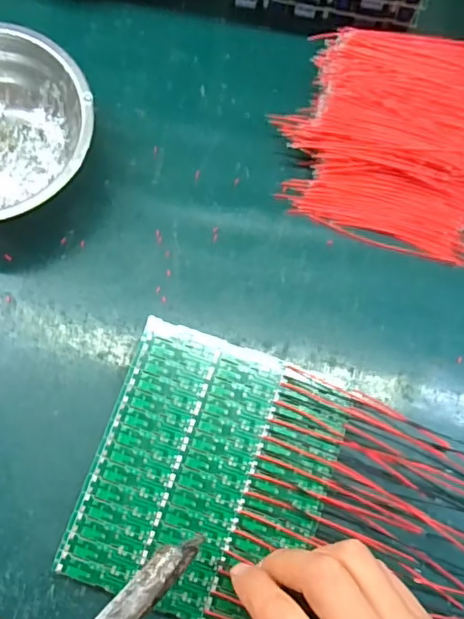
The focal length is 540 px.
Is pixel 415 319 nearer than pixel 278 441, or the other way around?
pixel 278 441

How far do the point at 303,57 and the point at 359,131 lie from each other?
0.079 m

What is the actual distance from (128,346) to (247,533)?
13.0 cm

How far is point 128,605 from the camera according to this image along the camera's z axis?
0.670 feet

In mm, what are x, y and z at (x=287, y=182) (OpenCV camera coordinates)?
(34, -77, 363)

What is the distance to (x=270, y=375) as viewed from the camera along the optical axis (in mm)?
306

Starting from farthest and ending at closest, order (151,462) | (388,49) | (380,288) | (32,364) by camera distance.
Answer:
(388,49) → (380,288) → (32,364) → (151,462)

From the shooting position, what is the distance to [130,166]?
1.196 feet

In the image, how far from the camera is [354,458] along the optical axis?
29.4 cm

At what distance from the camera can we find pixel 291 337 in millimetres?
330

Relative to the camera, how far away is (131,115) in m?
0.380

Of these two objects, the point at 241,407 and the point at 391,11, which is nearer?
the point at 241,407

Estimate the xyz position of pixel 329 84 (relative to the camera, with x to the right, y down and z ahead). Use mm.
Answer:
(60, -137, 373)

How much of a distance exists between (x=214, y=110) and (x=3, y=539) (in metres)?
0.302

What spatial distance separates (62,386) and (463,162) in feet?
0.904

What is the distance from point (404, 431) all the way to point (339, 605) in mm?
119

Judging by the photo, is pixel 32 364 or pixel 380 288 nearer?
pixel 32 364

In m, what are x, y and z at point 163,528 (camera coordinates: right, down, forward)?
(-0.037, 0.118, 0.270)

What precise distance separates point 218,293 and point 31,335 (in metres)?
0.118

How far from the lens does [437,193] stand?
35.7cm

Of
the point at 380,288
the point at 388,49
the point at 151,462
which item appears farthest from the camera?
the point at 388,49

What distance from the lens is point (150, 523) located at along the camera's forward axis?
0.271 metres

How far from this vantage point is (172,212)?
356 millimetres
